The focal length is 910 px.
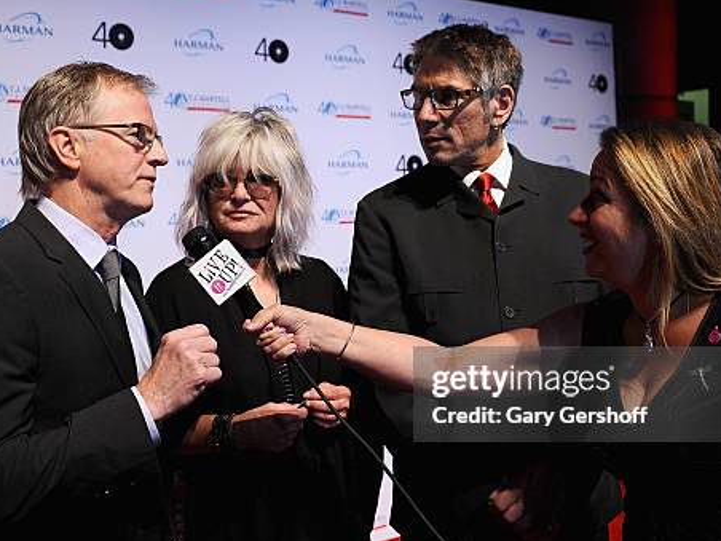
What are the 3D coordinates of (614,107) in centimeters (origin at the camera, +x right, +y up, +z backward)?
(161, 103, -583)

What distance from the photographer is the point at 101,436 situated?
1.40 meters

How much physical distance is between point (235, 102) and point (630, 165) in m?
2.81

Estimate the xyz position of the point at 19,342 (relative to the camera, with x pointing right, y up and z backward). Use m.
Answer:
(-0.53, -0.11, -1.40)

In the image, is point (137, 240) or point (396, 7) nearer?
point (137, 240)

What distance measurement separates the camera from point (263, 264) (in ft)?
7.65

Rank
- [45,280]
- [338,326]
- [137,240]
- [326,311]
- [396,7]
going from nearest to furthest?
1. [45,280]
2. [338,326]
3. [326,311]
4. [137,240]
5. [396,7]

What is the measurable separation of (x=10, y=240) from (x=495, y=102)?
1247 mm

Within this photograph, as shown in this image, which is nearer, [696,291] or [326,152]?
[696,291]

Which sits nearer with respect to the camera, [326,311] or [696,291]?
[696,291]

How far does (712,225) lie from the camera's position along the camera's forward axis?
4.98 ft

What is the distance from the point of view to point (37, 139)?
5.49 ft

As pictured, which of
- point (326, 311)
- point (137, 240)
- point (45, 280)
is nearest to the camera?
point (45, 280)

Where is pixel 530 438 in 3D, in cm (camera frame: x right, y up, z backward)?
(37, -36, -197)

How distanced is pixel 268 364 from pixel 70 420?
0.82 m

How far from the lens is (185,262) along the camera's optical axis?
2271 millimetres

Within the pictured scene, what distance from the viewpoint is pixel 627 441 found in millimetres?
1620

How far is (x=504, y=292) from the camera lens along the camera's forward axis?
83.4 inches

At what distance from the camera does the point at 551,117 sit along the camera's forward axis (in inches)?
211

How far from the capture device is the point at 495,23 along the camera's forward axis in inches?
201

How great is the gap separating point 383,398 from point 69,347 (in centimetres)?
80

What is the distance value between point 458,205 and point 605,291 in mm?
414

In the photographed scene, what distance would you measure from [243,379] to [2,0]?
6.91 ft
